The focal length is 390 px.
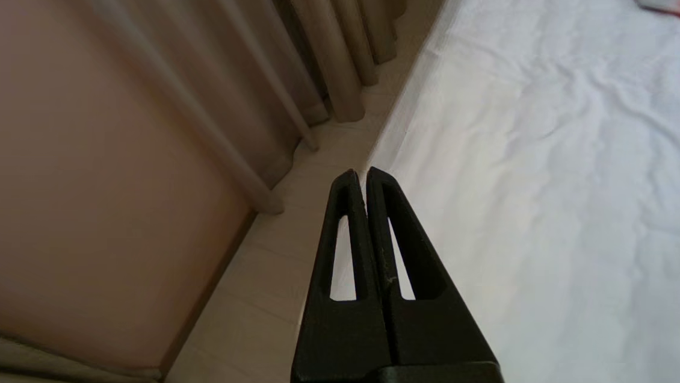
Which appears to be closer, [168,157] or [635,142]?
[635,142]

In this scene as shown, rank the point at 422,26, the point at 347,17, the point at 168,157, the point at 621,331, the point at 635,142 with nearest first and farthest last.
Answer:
the point at 621,331 → the point at 635,142 → the point at 168,157 → the point at 347,17 → the point at 422,26

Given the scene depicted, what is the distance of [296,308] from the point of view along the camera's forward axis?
1.307 m

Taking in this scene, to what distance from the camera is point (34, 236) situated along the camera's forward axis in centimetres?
90.3

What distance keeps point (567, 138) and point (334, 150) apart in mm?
1065

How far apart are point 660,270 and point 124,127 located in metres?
1.199

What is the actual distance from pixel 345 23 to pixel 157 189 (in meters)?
0.936

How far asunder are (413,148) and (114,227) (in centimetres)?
88.7

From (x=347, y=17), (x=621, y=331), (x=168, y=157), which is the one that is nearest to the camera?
(x=621, y=331)

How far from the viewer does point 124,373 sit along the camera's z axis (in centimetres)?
115.5

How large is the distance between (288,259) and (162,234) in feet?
1.462

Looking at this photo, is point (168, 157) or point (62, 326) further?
point (168, 157)

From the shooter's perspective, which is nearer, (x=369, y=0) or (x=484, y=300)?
(x=484, y=300)

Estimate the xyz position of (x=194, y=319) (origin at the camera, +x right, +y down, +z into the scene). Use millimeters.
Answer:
(-544, 474, 1400)

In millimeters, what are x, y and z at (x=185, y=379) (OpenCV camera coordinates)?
(-541, 657, 1309)

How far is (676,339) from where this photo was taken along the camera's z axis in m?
0.444

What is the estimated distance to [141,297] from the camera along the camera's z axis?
1.195m

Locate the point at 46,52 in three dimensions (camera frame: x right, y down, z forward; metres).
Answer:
(-0.687, -0.326, 0.876)

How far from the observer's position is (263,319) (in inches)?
52.78

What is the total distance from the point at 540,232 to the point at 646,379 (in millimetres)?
205

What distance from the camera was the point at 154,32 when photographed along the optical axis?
1071mm

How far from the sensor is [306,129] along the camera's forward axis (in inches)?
62.04

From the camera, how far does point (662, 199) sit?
0.534m
